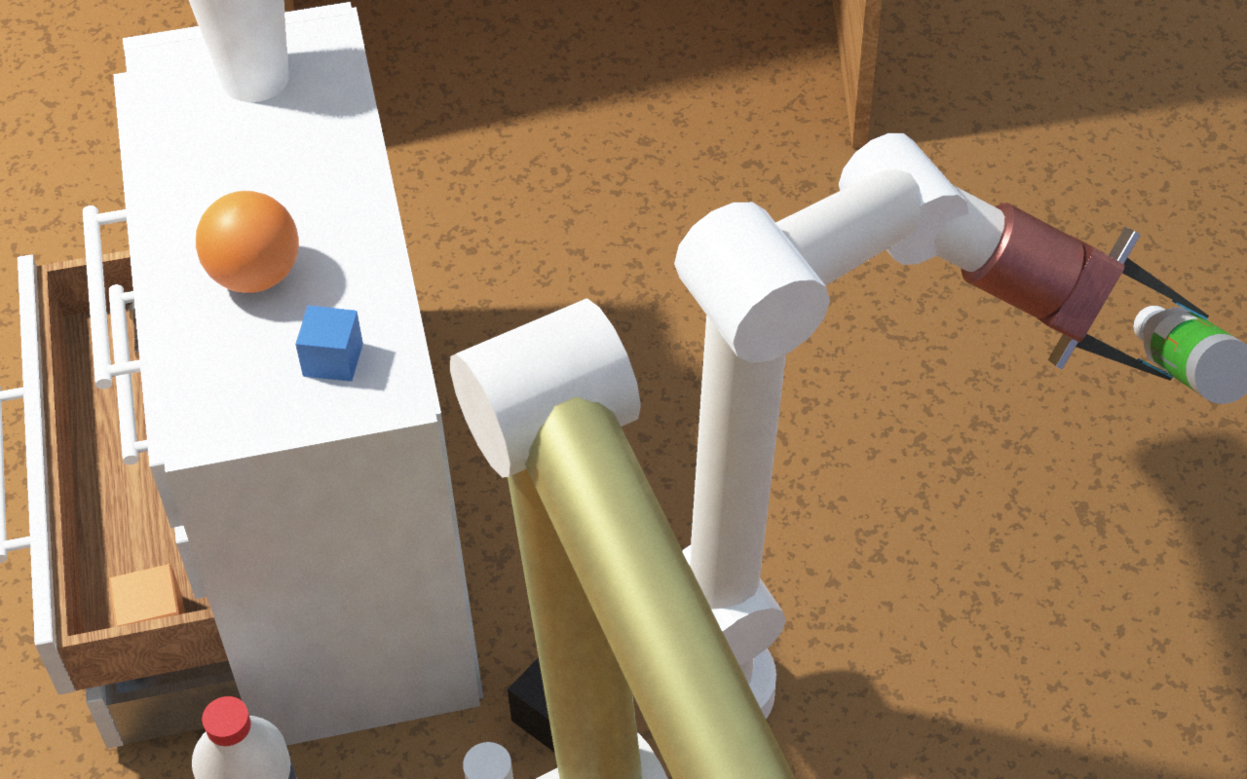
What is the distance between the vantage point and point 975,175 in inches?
74.03

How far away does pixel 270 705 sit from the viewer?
4.836ft

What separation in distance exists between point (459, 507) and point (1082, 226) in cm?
63.1

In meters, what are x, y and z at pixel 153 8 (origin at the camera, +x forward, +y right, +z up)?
(2.053, -0.478, 0.388)

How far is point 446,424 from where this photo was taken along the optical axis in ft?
5.61

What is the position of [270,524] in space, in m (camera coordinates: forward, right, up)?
(1.307, -0.228, -0.087)

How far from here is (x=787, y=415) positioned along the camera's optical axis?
1709 millimetres

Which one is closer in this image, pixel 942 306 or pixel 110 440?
pixel 110 440

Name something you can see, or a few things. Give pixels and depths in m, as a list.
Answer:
- cube (329,343): 1.263 m

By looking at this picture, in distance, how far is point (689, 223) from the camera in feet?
6.07

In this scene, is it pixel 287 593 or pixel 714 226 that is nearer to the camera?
pixel 714 226

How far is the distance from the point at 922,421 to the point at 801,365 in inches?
4.58

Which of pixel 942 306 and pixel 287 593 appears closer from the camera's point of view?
pixel 287 593

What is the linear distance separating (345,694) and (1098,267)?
629mm

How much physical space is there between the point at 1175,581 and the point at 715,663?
0.74m

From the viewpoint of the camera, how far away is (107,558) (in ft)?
4.95

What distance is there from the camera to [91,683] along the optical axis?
1439 millimetres

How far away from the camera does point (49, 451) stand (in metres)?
1.50
